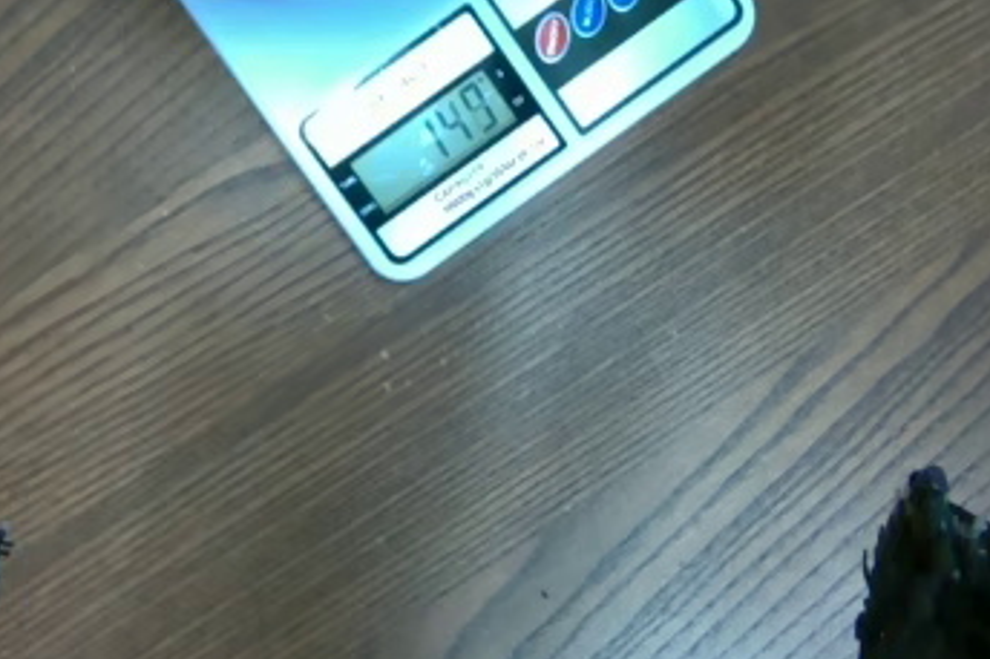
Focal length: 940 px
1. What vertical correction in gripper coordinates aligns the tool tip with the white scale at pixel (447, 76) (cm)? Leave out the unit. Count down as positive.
2.2
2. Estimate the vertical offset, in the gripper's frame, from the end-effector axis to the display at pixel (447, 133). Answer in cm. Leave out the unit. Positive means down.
4.0
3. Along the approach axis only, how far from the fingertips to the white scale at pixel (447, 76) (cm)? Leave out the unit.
21.7
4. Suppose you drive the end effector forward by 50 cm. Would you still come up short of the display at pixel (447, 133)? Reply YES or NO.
NO
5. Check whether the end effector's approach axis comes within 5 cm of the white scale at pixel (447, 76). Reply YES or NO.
YES
